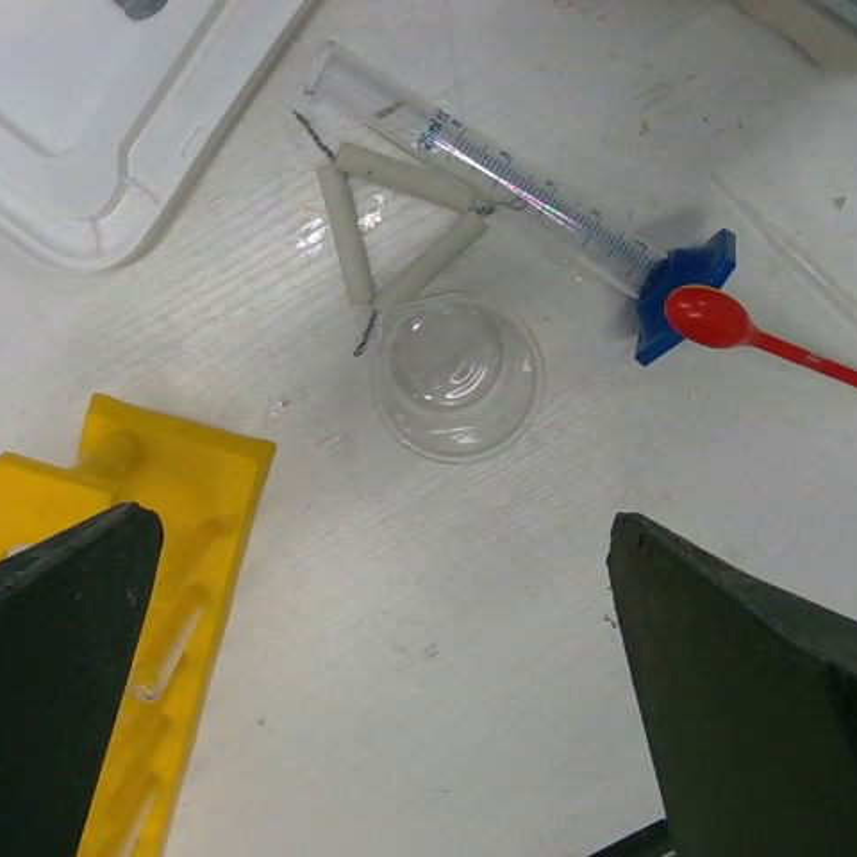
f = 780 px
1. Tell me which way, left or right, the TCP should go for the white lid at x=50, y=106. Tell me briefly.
Left for the white lid at x=50, y=106.
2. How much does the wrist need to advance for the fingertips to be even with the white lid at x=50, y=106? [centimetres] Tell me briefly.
About 20.3 cm along the axis.
